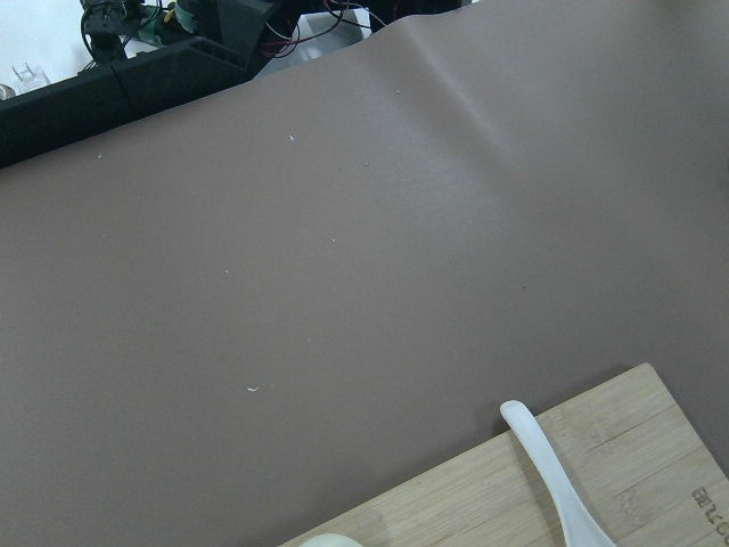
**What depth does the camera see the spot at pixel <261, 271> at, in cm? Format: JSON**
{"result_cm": 41.2}

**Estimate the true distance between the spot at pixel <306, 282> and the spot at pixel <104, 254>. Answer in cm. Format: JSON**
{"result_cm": 15.9}

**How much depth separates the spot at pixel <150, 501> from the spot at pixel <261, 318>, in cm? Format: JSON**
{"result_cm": 5.4}

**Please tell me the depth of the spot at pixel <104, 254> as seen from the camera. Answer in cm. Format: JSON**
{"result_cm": 41.1}

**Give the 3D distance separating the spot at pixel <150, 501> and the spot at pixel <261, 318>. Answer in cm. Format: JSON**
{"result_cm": 14.0}

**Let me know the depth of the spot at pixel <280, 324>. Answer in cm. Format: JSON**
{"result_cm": 39.5}

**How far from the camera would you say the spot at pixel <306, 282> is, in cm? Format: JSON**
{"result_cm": 41.0}

